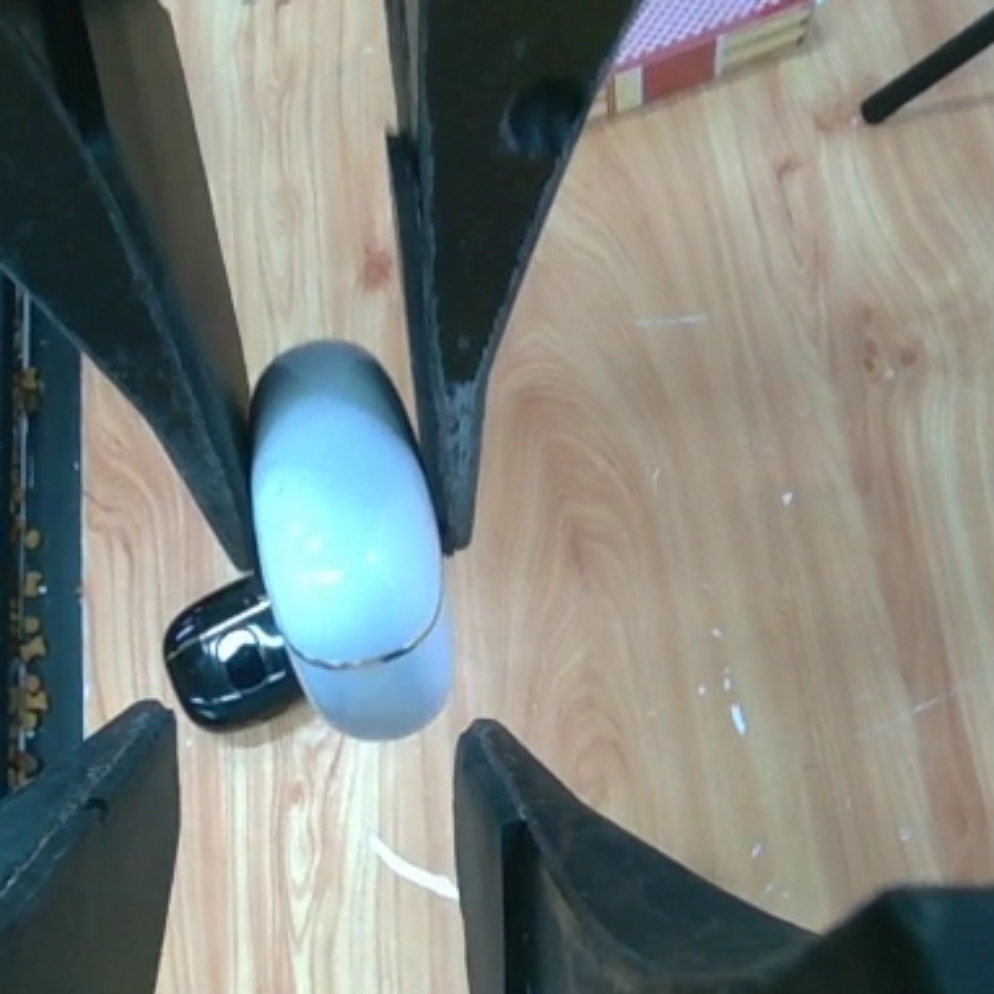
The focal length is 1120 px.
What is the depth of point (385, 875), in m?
0.34
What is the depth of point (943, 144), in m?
0.36
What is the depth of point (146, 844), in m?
0.12
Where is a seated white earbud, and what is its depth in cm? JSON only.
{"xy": [341, 491], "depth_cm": 13.5}
